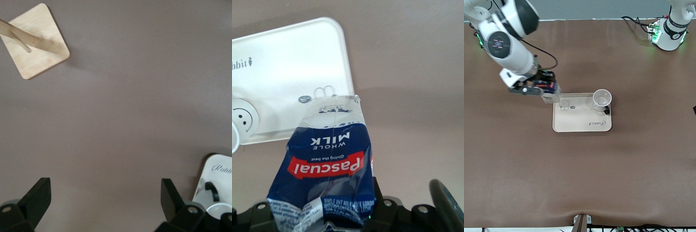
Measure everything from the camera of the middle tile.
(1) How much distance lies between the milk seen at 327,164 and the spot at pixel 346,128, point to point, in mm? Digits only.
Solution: 42
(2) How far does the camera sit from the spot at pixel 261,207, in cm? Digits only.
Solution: 10.9
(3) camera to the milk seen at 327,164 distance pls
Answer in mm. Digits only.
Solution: 115
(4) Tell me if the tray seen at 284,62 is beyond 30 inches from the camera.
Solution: No
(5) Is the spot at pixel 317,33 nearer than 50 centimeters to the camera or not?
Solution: Yes
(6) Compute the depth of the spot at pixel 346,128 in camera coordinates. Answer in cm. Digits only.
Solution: 15.0
